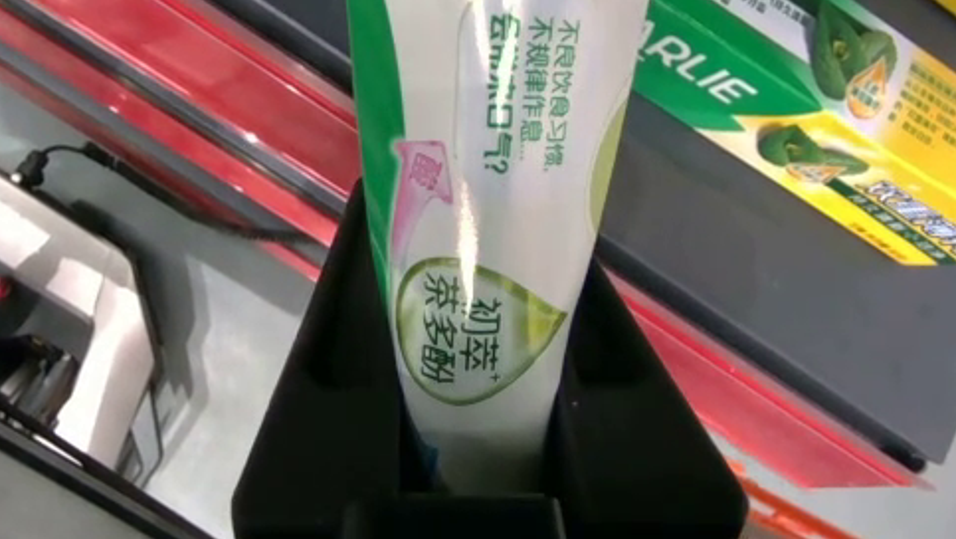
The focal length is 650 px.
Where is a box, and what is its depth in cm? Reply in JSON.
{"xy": [776, 68], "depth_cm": 17.6}
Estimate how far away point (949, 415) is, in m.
0.24
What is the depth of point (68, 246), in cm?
84.1
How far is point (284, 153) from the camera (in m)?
0.23
